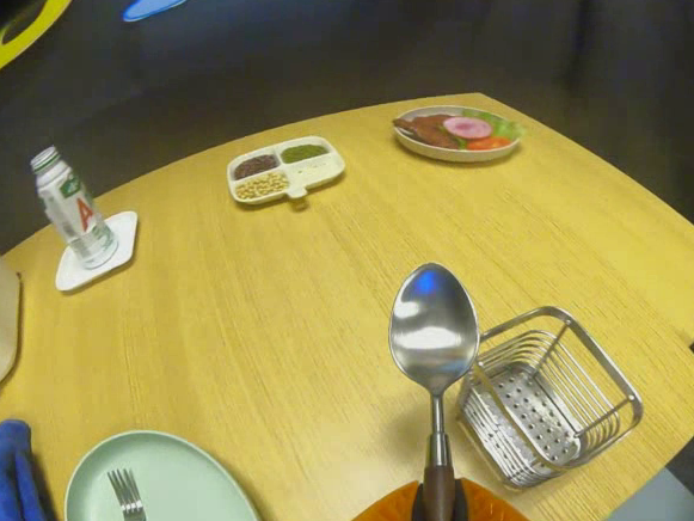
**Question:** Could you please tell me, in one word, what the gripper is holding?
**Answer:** Spoon

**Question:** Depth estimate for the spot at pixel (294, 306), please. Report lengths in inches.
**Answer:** 14.1 inches

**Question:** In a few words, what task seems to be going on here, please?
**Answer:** Putting cutlery into a wire basket

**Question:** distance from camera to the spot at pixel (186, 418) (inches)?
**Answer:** 10.9 inches

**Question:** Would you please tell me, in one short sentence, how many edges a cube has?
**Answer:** A cube has twelve edges.

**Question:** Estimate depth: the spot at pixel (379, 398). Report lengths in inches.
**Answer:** 10.7 inches

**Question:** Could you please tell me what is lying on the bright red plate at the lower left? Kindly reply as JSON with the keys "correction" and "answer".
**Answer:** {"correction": "The plate at the lower left is pale green, not bright red.", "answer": "a fork"}

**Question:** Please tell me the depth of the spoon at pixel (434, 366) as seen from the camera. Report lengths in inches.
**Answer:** 6.2 inches

